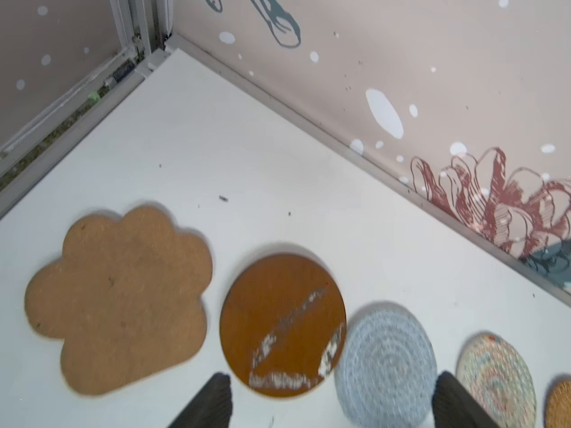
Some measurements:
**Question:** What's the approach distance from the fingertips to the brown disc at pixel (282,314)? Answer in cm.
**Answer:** 14 centimeters

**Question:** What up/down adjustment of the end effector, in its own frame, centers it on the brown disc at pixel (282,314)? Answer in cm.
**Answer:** down 10 centimeters

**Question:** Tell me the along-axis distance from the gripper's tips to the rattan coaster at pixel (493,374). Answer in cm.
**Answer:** 16 centimeters

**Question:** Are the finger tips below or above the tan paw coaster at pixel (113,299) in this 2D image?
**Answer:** below

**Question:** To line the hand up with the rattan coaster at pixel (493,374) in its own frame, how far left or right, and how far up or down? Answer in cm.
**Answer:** right 18 centimeters, down 20 centimeters

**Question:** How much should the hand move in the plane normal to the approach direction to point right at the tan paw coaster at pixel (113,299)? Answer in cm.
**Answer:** left 16 centimeters, down 7 centimeters

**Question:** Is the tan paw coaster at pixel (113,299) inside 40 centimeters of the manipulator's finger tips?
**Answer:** yes

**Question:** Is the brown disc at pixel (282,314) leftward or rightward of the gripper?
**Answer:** left

